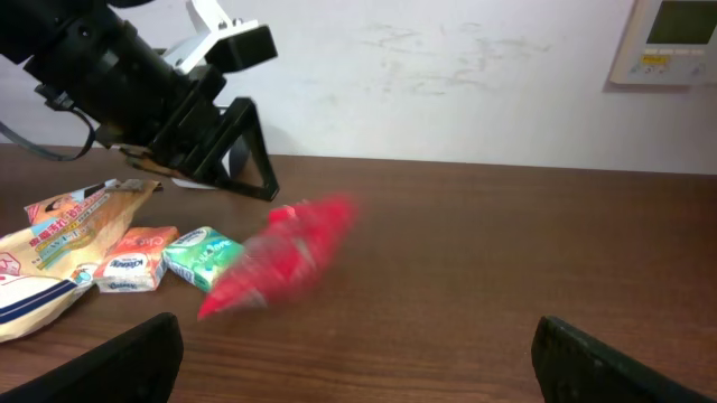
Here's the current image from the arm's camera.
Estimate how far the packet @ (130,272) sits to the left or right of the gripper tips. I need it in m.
It comes to 0.208 metres to the left.
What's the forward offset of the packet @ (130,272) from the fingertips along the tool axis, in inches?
I'd say 7.9 inches.
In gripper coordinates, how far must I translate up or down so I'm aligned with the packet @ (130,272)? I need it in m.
It's 0.127 metres down.
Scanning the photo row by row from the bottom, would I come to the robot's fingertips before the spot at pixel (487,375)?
No.
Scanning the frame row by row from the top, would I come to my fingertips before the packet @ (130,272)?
No.
